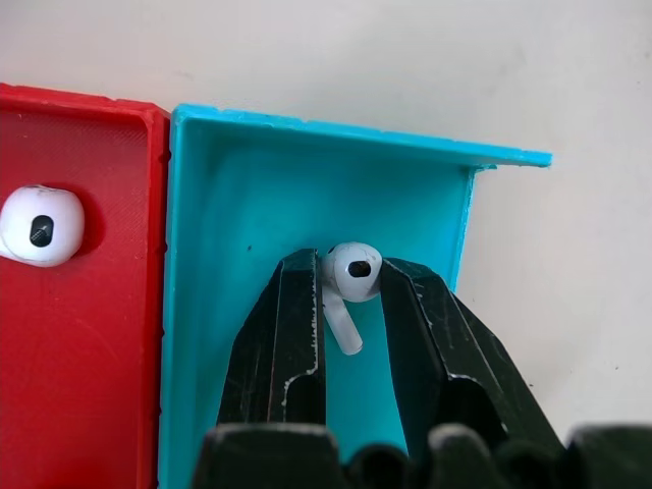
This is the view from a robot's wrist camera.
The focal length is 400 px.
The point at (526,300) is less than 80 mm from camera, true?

no

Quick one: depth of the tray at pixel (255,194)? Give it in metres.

roughly 0.105 m

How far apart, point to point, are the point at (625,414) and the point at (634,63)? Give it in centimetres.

roughly 12.6 cm

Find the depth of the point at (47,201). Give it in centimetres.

roughly 9.0 cm

